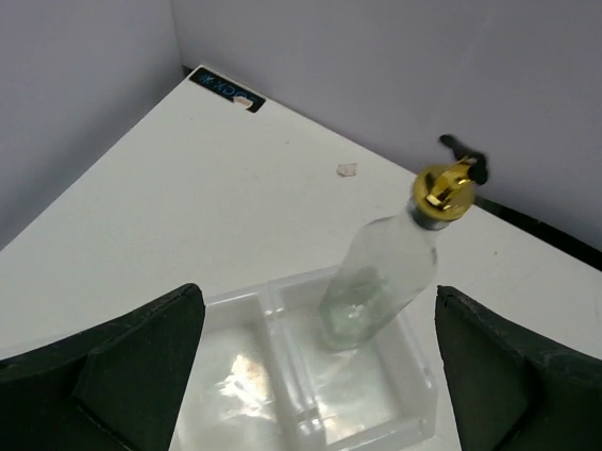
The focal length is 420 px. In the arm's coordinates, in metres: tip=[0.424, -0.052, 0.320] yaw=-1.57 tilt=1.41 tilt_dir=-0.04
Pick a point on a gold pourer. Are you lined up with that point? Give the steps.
Gold pourer: at (442, 190)
Where the gripper would land, going straight down: (255, 416)
Gap right in the image ≈ 0.076 m
Gap up in the image ≈ 0.083 m
Image right, in the arm's axes = (cos(yaw), sin(yaw)) = (cos(-1.57), sin(-1.57)) = (0.001, -1.000)
Image up, in the arm's axes = (-sin(yaw), cos(yaw)) = (1.000, 0.001)
Move = gap right · image right + gap up · image up = 0.076 · (0.001, -1.000) + 0.083 · (1.000, 0.001) = (0.083, -0.076) m
Target = tip + move = (0.424, -0.052) + (0.083, -0.076) = (0.507, -0.128) m
Distance to move = √(0.083² + (-0.076)²) = 0.113 m
Lined up (within 0.02 m)? 0.113 ≥ 0.02, so no
